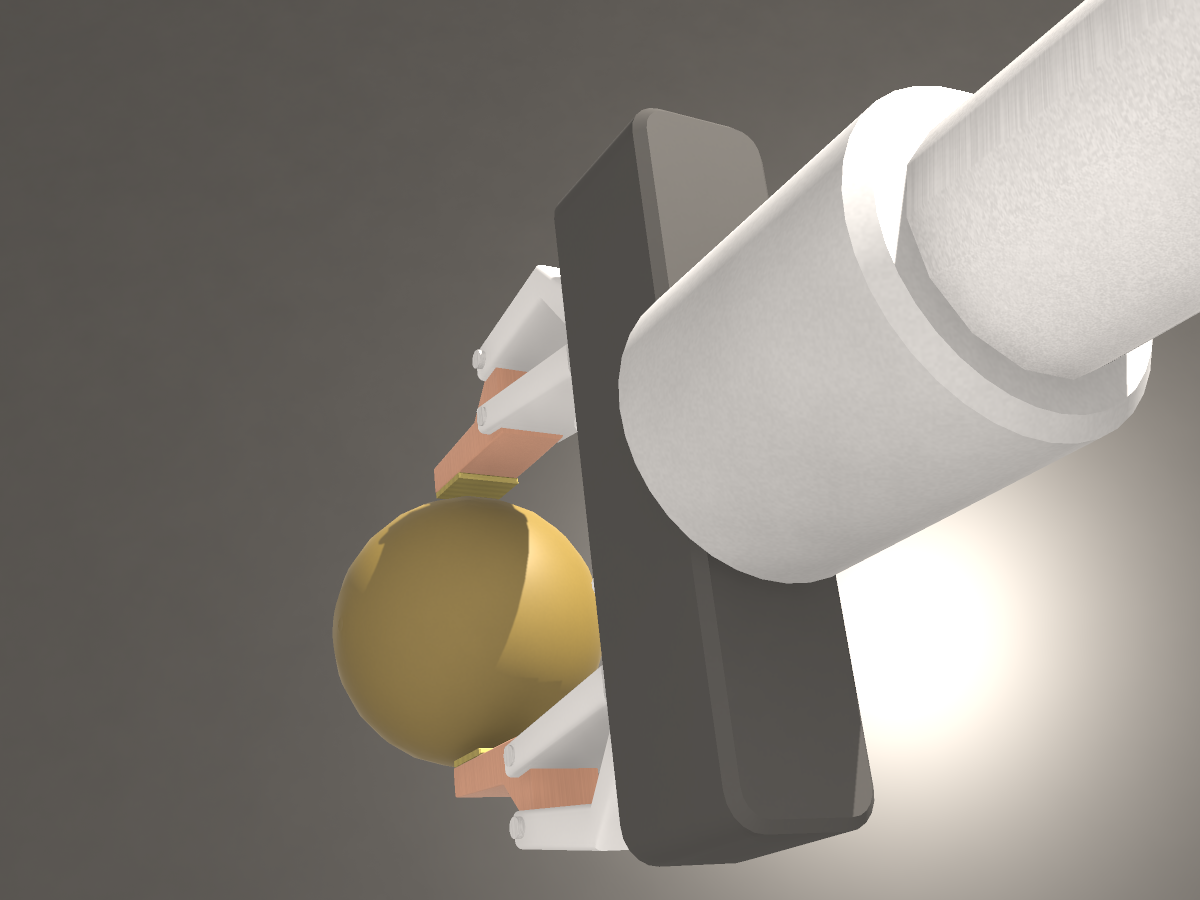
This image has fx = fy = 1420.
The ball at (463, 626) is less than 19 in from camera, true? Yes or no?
Yes.
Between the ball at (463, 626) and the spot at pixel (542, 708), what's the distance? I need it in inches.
About 1.1 in apart.
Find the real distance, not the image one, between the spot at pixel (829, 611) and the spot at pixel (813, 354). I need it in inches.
Around 2.6 in.
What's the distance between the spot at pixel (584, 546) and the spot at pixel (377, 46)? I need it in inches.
About 32.5 in, straight-line.
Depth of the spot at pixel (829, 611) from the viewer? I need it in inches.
Maybe 9.8 in.
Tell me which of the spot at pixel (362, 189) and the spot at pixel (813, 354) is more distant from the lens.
The spot at pixel (362, 189) sits farther back.
